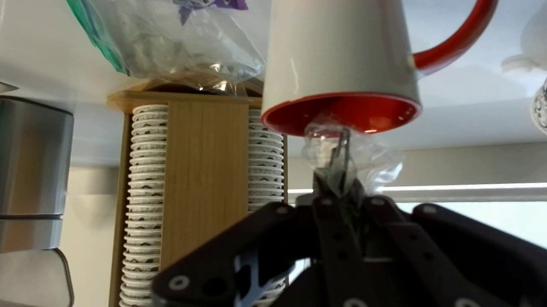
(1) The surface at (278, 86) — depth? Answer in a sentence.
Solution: It's about 14.9 centimetres away.
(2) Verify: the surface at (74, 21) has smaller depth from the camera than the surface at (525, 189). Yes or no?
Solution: Yes.
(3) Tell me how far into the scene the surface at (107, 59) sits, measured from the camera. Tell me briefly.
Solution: About 31.6 centimetres from the camera.
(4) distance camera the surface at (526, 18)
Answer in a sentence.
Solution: That's 27.0 centimetres.
